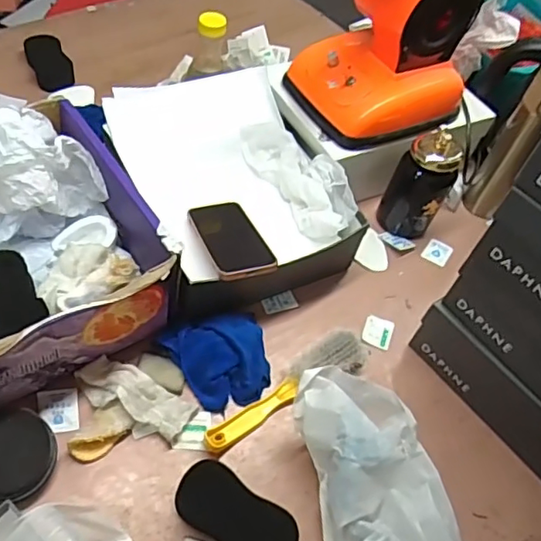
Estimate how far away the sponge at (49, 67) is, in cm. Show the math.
Opposite edges: (36, 34), (62, 89)
True span across the view ≈ 10.7 cm
Apparent span = √((62 − 36)² + (89 − 34)²) = 61 px
Focal length ≈ 580 px
Depth = focal length × true span / apparent span = 580 × 10.7 / 61 = 101.7 cm
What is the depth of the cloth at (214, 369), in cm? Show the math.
Opposite edges: (169, 357), (262, 330)
True span across the view ≈ 11.6 cm
Apparent span = √((262 − 169)² + (357 − 330)²) = 97 px
Depth = focal length × true span / apparent span = 580 × 11.6 / 97 = 69.4 cm
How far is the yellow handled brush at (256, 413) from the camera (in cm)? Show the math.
Opposite edges: (203, 440), (363, 343)
True span across the view ≈ 21.6 cm
Apparent span = √((363 − 203)² + (440 − 343)²) = 187 px
Depth = focal length × true span / apparent span = 580 × 21.6 / 187 = 67.0 cm
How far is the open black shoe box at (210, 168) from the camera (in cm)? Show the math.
Opposite edges: (205, 78), (276, 295)
True span across the view ≈ 31.3 cm
Apparent span = √((276 − 205)² + (295 − 78)²) = 228 px
Depth = focal length × true span / apparent span = 580 × 31.3 / 228 = 79.6 cm
